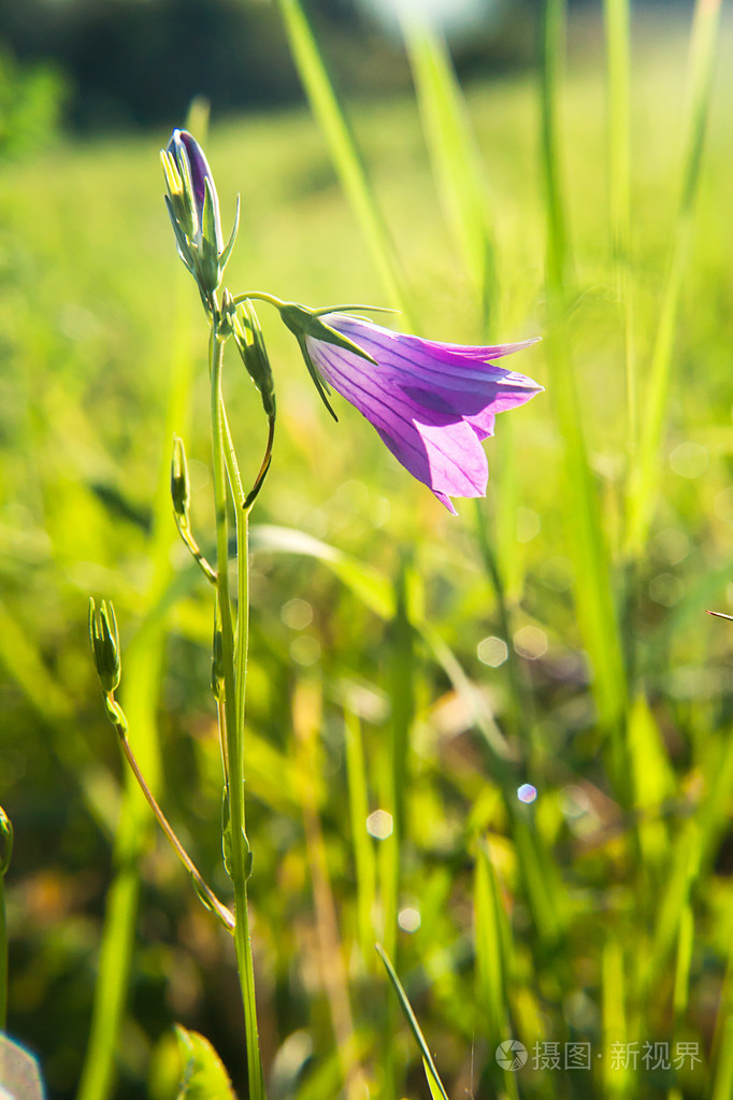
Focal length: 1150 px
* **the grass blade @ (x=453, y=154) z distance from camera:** 188 millimetres.
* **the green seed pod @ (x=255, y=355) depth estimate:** 106 millimetres.
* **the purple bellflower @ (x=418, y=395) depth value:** 119 millimetres.
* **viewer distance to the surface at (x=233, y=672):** 109 millimetres.
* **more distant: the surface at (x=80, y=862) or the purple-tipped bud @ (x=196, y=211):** The surface at (x=80, y=862).
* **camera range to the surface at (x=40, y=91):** 239 millimetres.
